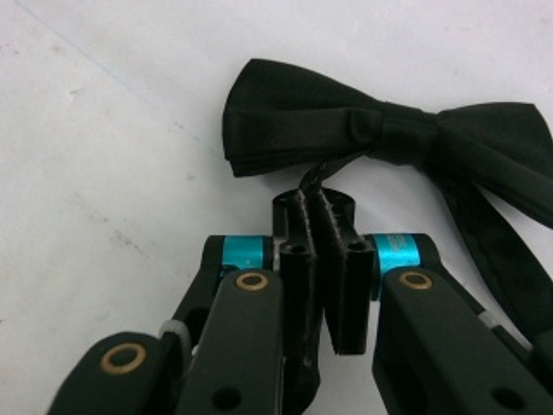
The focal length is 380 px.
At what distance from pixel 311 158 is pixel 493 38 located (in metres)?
0.086

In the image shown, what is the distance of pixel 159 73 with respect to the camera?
12.8 centimetres

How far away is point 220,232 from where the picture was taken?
0.372 feet

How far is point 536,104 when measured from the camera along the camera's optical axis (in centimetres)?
12.6

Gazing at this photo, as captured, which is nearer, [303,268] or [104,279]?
[303,268]

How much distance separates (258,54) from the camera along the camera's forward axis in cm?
13.0

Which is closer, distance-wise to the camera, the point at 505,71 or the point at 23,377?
the point at 23,377

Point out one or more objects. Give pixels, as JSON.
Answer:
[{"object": "black bow tie", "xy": [389, 132]}]

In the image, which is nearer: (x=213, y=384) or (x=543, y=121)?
(x=213, y=384)

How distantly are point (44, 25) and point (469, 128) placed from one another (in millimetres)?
148

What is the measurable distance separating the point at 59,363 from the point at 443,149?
0.122 meters

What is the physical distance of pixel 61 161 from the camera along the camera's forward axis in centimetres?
11.9

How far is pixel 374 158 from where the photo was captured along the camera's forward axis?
113mm

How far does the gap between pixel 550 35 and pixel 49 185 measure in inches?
6.99

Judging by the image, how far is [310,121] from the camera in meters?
0.103

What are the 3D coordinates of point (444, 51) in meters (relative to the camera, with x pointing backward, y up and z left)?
(-0.131, 0.055, -0.059)

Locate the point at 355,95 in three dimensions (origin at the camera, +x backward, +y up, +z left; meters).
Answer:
(-0.108, 0.032, -0.023)

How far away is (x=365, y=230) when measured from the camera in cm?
11.4
